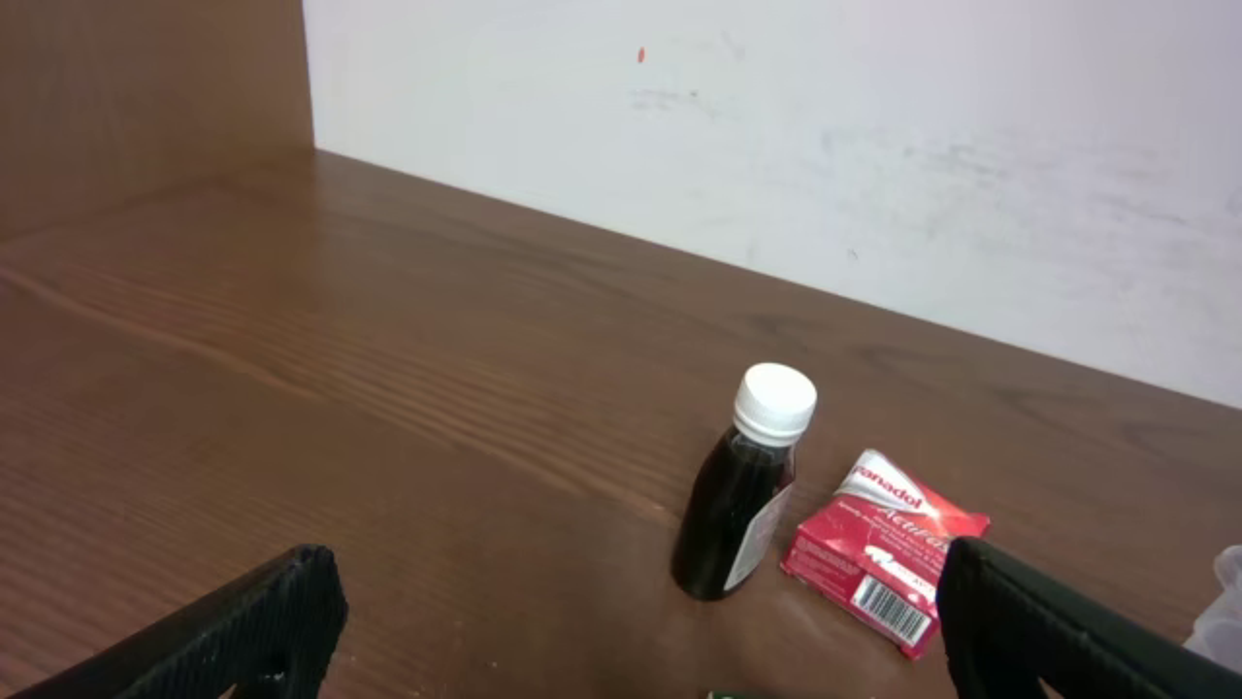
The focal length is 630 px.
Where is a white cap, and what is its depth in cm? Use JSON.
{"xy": [777, 402], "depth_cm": 24.0}
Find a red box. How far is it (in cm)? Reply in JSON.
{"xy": [883, 550], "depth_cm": 28.6}
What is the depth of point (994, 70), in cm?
47.9
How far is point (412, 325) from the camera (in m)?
0.44
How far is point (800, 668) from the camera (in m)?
0.27
